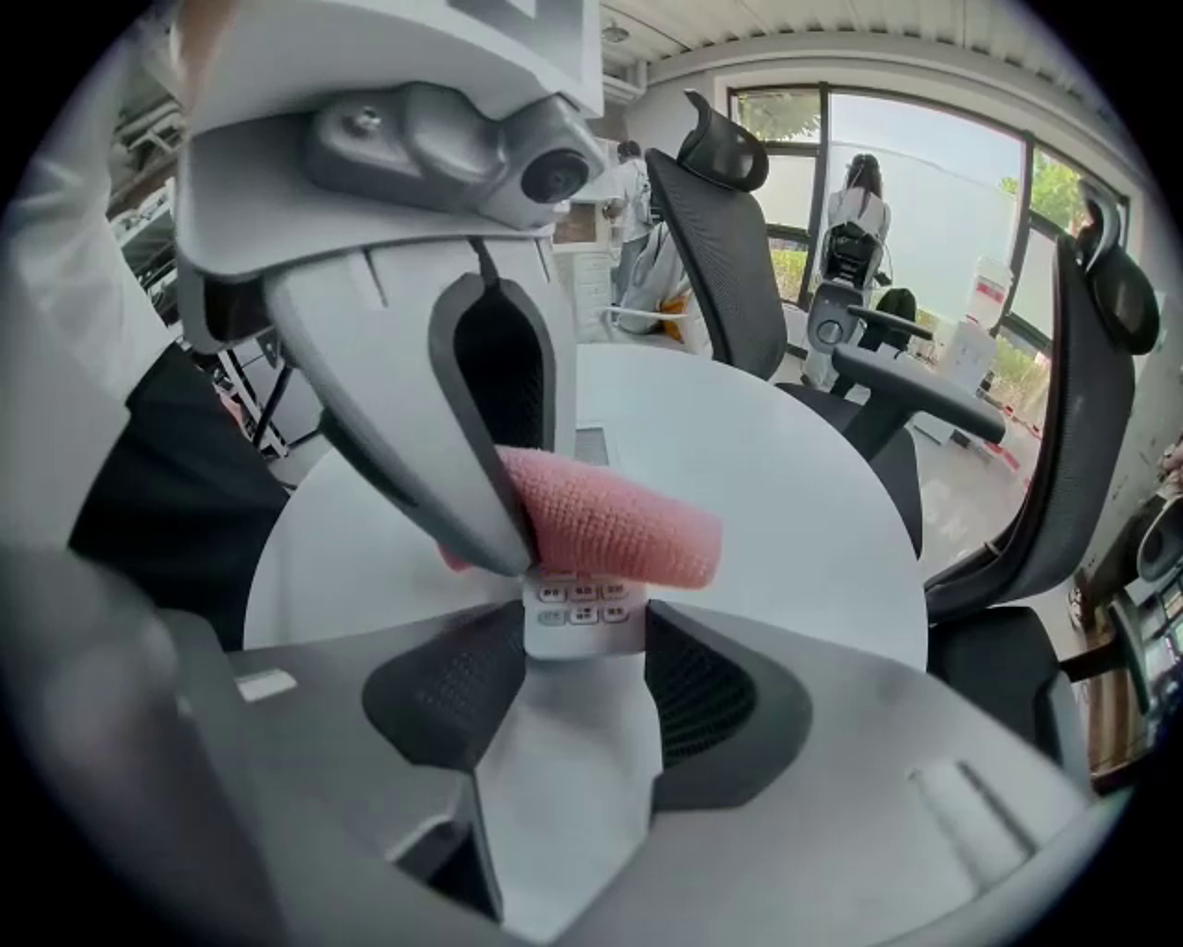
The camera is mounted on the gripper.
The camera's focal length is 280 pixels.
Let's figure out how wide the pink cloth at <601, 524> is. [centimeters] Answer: approx. 3.0 cm
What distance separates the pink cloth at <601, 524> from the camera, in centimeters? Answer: approx. 7.4 cm
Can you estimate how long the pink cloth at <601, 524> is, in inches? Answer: approx. 2.2 in
